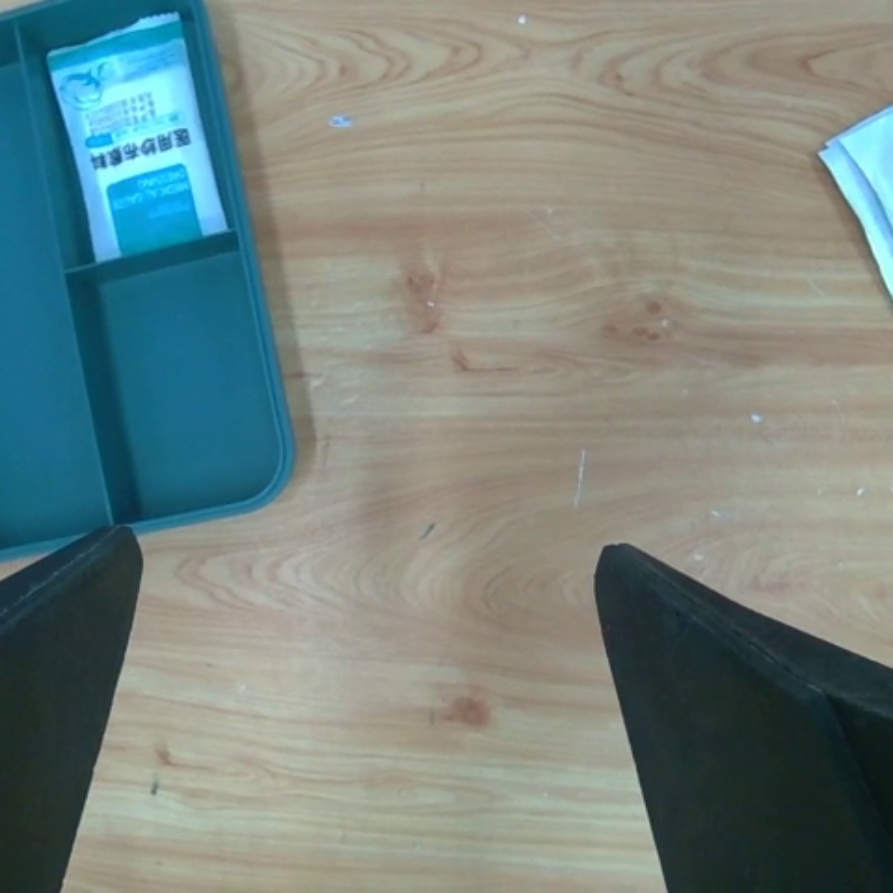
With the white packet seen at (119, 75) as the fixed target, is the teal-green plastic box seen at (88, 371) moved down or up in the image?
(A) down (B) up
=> B
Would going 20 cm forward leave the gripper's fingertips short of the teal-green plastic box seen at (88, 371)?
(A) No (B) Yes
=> A
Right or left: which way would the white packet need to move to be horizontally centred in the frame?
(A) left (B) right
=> B
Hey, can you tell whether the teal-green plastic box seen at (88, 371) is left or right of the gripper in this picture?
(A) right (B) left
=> B
